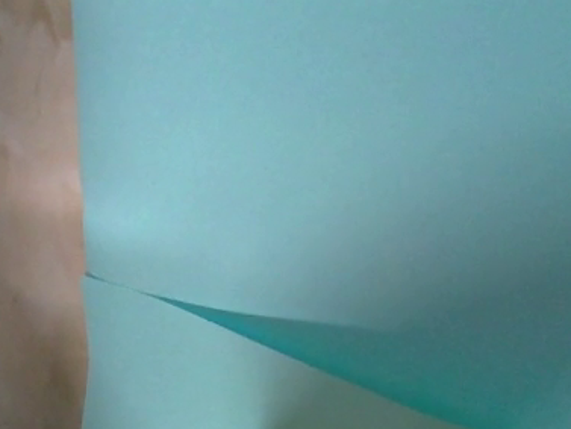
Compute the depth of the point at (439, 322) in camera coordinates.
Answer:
7.1 centimeters.
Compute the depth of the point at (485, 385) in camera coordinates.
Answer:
6.8 centimeters.
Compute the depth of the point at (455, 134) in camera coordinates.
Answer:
6.8 centimeters.
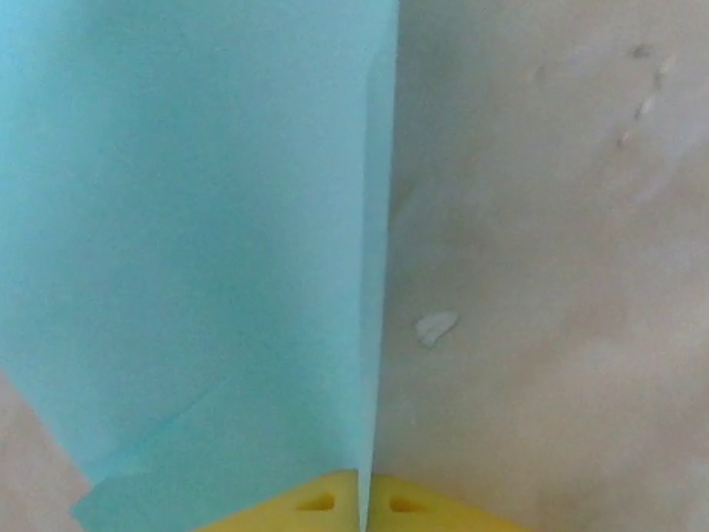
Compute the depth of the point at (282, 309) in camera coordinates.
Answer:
9.2 centimeters.
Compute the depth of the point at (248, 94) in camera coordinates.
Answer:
8.8 centimeters.
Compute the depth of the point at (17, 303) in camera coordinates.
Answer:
11.3 centimeters.
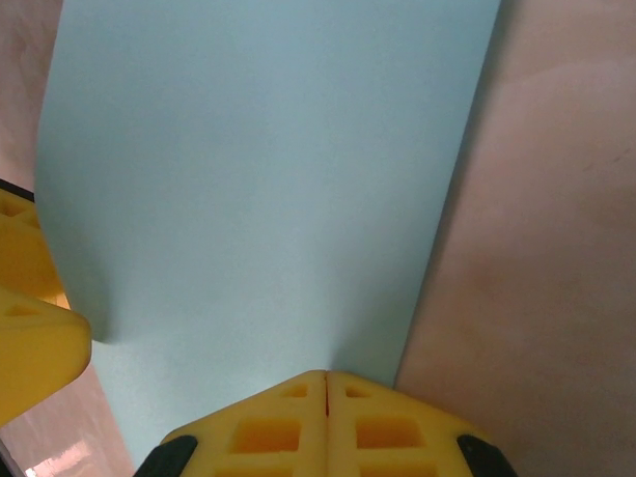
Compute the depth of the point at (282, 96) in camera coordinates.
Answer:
8.7 centimeters.
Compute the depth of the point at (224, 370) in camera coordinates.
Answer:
11.6 centimeters.
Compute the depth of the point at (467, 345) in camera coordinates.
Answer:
7.3 centimeters.
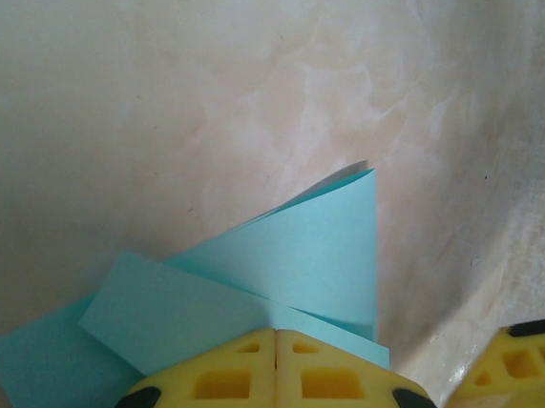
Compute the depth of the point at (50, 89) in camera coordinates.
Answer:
5.3 centimeters.
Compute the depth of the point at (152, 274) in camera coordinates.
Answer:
6.8 centimeters.
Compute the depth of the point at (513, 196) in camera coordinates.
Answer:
23.6 centimeters.
